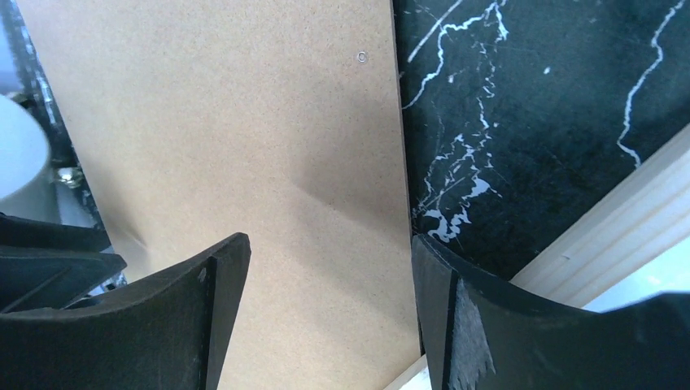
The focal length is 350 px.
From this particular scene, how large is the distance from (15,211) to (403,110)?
17.52 inches

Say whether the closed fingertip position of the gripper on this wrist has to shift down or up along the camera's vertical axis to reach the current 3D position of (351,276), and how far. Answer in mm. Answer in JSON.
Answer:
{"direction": "down", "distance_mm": 23}

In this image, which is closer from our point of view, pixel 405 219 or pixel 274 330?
pixel 405 219

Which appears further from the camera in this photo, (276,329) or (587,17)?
(276,329)

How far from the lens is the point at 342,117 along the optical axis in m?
0.152

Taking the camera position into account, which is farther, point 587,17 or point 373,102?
point 373,102

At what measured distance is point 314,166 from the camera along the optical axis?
0.170 metres

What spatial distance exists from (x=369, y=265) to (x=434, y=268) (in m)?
0.067

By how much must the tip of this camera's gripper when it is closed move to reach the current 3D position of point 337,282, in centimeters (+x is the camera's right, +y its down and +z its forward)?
(0.3, 2.7, 4.0)

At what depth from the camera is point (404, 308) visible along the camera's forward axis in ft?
0.555

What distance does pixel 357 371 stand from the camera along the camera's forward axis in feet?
0.678

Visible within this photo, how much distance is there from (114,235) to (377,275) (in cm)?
28.9

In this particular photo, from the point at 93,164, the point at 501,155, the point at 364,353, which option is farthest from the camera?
the point at 93,164

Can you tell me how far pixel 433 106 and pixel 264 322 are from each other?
0.189 m

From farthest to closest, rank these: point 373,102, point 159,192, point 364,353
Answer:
point 159,192 → point 364,353 → point 373,102

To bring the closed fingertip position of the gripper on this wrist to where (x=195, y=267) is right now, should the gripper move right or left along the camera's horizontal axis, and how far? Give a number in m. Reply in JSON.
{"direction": "left", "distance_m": 0.035}

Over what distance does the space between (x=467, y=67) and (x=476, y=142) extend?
1.01 inches

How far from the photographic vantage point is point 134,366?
0.067m

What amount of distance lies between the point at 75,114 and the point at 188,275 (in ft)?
0.941

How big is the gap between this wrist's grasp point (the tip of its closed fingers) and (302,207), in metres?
0.040

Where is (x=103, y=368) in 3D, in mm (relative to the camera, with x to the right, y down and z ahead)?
(-41, 29, 59)

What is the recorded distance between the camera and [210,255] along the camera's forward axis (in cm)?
11.3

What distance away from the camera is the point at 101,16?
225 millimetres

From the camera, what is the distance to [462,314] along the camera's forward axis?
3.30 inches

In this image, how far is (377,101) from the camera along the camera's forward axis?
14.0cm

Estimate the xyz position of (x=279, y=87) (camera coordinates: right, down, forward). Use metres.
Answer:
(-0.031, -0.052, 0.165)

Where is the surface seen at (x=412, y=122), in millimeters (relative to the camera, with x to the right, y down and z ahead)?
(26, -30, 138)
